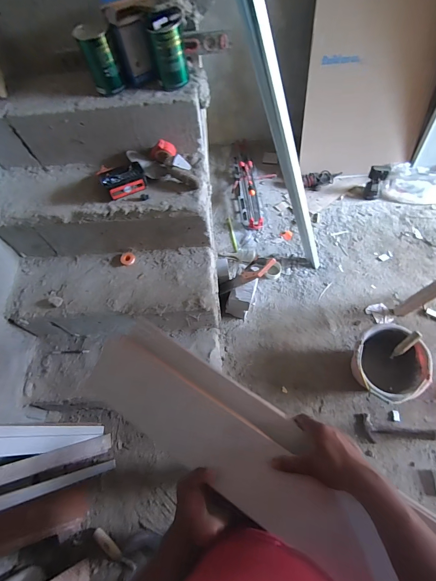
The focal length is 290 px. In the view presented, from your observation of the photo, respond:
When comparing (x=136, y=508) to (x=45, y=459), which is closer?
(x=45, y=459)

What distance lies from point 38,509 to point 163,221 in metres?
1.046

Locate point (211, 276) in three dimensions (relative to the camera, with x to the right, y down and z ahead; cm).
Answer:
(-2.4, -5.2, 111.4)

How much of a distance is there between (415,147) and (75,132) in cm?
214.9

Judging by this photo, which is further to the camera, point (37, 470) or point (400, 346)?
point (400, 346)

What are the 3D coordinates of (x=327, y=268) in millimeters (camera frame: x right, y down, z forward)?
(624, -124, 1682)

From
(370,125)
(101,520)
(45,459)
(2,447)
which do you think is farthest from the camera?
(370,125)

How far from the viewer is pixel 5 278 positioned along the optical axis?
1.083 metres

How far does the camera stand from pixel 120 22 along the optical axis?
0.846m

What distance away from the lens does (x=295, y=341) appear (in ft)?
4.803

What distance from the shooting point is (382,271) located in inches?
65.82

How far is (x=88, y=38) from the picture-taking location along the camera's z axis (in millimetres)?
819

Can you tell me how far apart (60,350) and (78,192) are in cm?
67.3

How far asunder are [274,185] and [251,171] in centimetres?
18.9

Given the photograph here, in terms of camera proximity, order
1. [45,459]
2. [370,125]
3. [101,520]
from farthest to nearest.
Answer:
1. [370,125]
2. [101,520]
3. [45,459]

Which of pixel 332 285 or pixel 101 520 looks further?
pixel 332 285

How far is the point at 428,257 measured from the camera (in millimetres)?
1724

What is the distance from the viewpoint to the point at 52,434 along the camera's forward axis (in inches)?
43.24

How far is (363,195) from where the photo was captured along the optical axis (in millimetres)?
2004

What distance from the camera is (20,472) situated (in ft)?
3.218

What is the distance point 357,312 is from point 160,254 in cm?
106.9

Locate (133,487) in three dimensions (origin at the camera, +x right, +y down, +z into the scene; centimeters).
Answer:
(-35.0, 81.8, 122.1)

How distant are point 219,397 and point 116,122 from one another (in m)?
0.937
